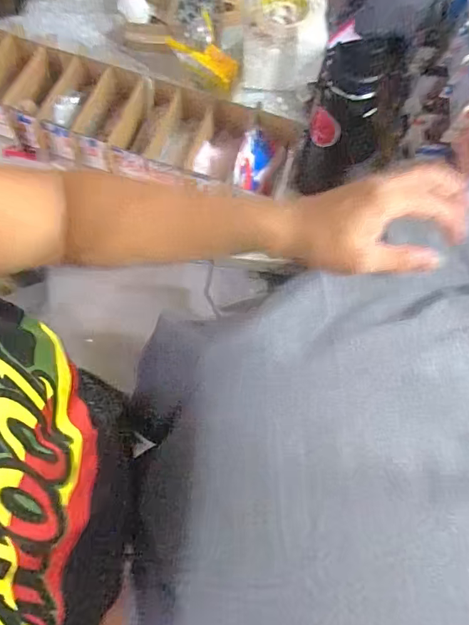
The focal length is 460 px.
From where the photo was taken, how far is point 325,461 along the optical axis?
1.591ft

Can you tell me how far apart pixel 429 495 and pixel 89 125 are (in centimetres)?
74.7

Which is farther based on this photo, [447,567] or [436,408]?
[436,408]

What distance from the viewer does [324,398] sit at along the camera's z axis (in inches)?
19.97

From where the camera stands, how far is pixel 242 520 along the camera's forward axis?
47.8cm

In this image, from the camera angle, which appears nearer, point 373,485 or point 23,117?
point 373,485

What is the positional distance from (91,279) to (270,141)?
58.5cm

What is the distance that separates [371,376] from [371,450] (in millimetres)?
81

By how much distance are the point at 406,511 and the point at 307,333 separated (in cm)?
20.5

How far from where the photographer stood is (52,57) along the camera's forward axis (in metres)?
0.755

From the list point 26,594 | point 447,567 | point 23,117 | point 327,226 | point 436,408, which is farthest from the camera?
point 23,117

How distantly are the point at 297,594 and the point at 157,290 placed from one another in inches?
31.73

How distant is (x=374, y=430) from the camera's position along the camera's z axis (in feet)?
1.590

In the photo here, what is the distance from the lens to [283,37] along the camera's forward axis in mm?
766

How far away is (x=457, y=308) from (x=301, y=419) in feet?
0.756

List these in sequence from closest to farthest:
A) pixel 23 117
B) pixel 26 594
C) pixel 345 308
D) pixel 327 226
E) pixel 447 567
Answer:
pixel 26 594 → pixel 327 226 → pixel 447 567 → pixel 345 308 → pixel 23 117

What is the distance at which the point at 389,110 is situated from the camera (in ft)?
2.591

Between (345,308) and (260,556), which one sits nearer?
(260,556)

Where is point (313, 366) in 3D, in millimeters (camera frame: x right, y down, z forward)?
(88, 60, 528)

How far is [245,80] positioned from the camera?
842 mm

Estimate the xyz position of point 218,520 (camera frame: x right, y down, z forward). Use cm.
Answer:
(-1.8, 21.3, 48.0)

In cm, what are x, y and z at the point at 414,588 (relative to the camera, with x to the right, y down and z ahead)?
(15.6, 24.0, 42.2)

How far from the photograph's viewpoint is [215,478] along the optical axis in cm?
50.1
